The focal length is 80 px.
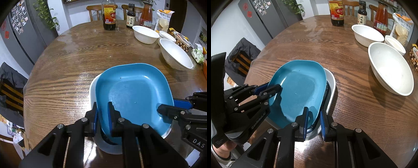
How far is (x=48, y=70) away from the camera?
0.21 m

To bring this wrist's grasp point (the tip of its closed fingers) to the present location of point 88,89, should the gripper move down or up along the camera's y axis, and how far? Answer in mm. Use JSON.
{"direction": "up", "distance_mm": 24}

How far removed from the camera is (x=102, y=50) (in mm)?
237

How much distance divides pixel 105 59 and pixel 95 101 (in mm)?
138

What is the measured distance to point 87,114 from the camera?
0.09 m

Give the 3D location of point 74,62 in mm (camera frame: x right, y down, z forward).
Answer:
(-89, -67, 219)

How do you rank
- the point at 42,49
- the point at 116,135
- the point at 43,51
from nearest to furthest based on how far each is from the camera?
1. the point at 116,135
2. the point at 43,51
3. the point at 42,49

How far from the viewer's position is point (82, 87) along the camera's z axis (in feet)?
0.56

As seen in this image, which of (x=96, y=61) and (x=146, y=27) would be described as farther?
(x=146, y=27)

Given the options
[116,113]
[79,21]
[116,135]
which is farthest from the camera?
[79,21]

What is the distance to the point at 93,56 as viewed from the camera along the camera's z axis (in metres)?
0.22

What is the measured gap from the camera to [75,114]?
141mm

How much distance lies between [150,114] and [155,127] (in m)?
0.02

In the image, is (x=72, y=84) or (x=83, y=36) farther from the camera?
(x=83, y=36)

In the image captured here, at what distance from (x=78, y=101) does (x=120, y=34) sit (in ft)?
1.05

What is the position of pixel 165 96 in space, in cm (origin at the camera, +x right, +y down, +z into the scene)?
(11.0, 2.2, 11.0)

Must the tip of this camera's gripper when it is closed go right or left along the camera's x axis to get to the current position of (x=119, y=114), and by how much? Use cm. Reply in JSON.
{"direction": "right", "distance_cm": 2.0}

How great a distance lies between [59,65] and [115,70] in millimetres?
180

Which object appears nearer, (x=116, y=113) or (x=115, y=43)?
(x=116, y=113)

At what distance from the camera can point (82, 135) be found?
0.06m

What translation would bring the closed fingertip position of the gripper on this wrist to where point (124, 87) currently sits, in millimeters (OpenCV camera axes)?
(39, -30, 11)

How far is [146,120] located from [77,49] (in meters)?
0.29

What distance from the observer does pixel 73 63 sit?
21.7 centimetres

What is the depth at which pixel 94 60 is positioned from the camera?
21.4cm

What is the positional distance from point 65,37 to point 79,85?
351mm

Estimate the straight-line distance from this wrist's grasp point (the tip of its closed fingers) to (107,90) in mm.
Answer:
26

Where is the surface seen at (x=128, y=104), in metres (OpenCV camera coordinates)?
(0.042, 0.034, 0.126)
